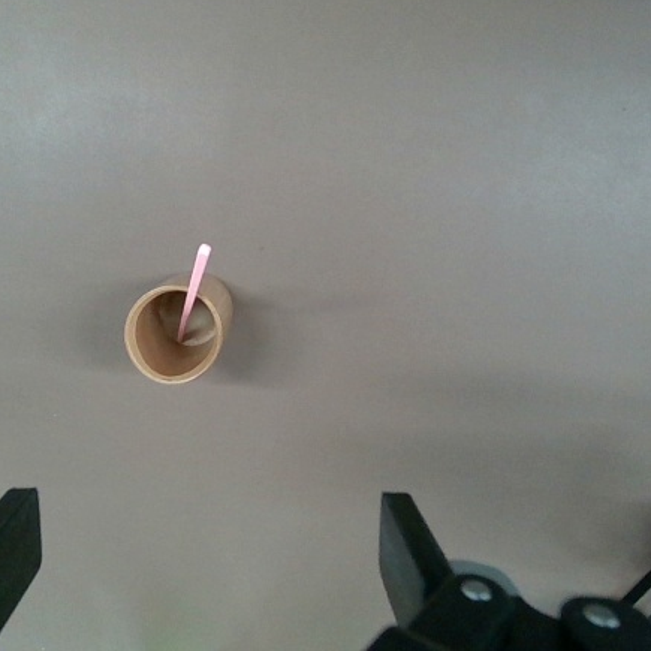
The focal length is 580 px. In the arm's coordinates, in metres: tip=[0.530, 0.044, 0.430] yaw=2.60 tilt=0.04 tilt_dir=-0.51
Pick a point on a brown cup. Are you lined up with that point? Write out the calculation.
Brown cup: at (172, 334)
Spot straight below the gripper: (256, 303)
Gap right in the picture ≈ -0.083 m
Gap up in the picture ≈ -0.028 m
Picture right, in the arm's axes = (cos(yaw), sin(yaw)) = (cos(2.60), sin(2.60)) = (-0.857, 0.516)
Picture up, in the arm's axes = (-sin(yaw), cos(yaw)) = (-0.516, -0.857)
Move = gap right * picture right + gap up * picture up = -0.083 * (-0.857, 0.516) + (-0.028) * (-0.516, -0.857) = (0.086, -0.019) m
Target = tip + move = (0.530, 0.044) + (0.086, -0.019) = (0.616, 0.025) m
Length of the move = sqrt(0.086^2 + (-0.019)^2) = 0.088 m
Lined up (within 0.02 m)? 0.088 >= 0.02, so no
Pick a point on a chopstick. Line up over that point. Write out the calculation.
Chopstick: at (201, 264)
Spot straight below the gripper: (256, 303)
Gap right in the picture ≈ -0.033 m
Gap up in the picture ≈ 0.053 m
Picture right, in the arm's axes = (cos(yaw), sin(yaw)) = (cos(2.60), sin(2.60)) = (-0.857, 0.516)
Picture up, in the arm's axes = (-sin(yaw), cos(yaw)) = (-0.516, -0.857)
Move = gap right * picture right + gap up * picture up = -0.033 * (-0.857, 0.516) + 0.053 * (-0.516, -0.857) = (0.001, -0.062) m
Target = tip + move = (0.530, 0.044) + (0.001, -0.062) = (0.531, -0.018) m
Length of the move = sqrt(0.001^2 + (-0.062)^2) = 0.062 m
Lined up already (within 0.02 m)? 0.062 >= 0.02, so no
